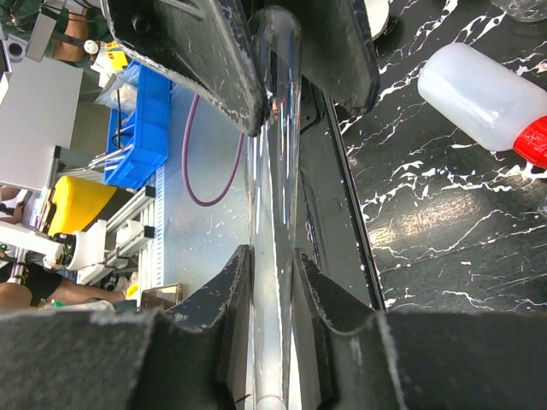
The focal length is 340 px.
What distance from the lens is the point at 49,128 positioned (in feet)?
6.935

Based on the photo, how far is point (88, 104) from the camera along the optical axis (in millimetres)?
2389

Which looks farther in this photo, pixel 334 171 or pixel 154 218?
pixel 154 218

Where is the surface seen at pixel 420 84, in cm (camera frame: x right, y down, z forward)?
(14.3, -12.3, 32.9)

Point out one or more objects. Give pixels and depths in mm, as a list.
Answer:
- test tube (275, 170): 110 mm

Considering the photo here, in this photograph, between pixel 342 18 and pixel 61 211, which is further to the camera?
pixel 61 211

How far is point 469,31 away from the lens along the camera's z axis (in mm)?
354

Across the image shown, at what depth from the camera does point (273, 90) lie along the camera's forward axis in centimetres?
10.2

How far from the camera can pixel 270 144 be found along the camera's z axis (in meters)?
0.107

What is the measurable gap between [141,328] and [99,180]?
2244mm

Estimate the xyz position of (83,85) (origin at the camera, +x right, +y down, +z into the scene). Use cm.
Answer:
(-140.5, -89.2, 240.5)

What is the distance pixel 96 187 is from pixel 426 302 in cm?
183.9

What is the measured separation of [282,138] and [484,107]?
0.830 feet

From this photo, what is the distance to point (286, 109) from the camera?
10.5cm

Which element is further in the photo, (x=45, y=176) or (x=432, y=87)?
(x=45, y=176)

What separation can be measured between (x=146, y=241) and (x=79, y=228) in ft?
3.802

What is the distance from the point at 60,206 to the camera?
1.683 meters

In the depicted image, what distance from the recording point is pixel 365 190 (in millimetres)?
405
